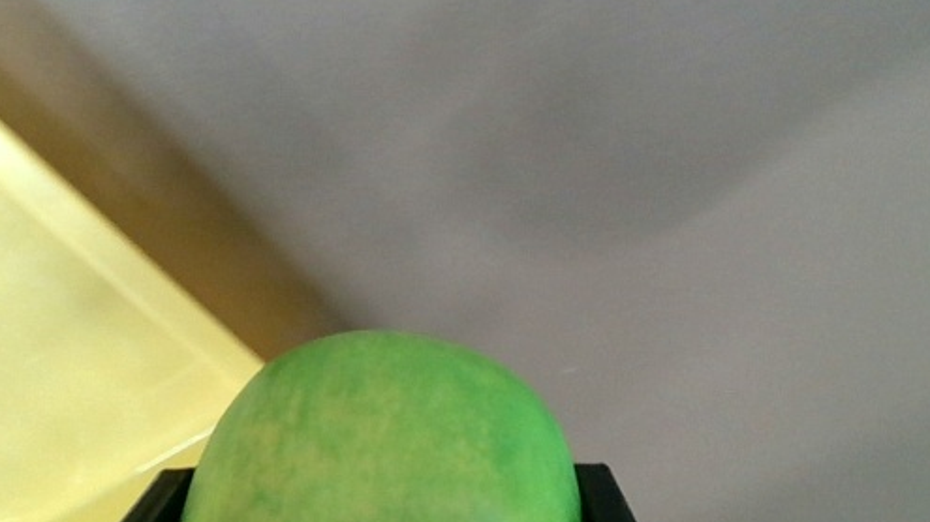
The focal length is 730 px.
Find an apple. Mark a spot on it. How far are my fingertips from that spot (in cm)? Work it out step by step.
Where the fingertips would meet: pixel (384, 487), depth ≈ 16.4 cm
Apple: pixel (384, 519), depth ≈ 10.8 cm
Forward = object depth - fingertip depth = 10.8 - 16.4 = -5.6 cm
Right of the fingertips ≈ 0.4 cm
Down from the fingertips ≈ -1.6 cm
Straight-line distance = sqrt(forward^2 + right^2 + down^2) = sqrt((-5.6)^2 + 0.4^2 + (-1.6)^2) = 5.8 cm
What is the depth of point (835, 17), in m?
0.218
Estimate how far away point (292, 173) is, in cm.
23.4
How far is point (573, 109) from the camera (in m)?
0.229
